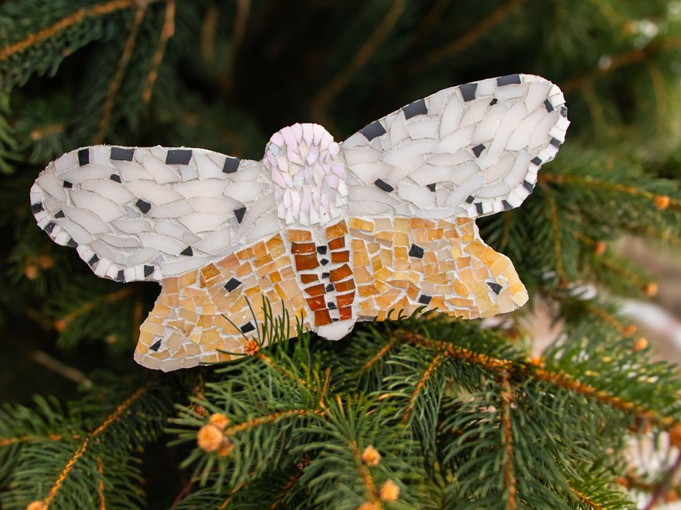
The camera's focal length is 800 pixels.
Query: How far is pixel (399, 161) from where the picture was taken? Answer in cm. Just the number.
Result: 26.5
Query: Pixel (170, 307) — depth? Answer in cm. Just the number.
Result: 26.9
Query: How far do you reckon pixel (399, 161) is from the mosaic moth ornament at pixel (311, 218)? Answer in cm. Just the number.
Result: 3.5
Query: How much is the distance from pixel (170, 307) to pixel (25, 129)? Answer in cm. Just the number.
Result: 8.6
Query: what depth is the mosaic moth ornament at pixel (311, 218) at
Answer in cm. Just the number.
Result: 26.6
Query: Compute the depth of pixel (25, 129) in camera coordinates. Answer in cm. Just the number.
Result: 29.0
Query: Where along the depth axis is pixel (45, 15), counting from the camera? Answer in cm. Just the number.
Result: 29.3
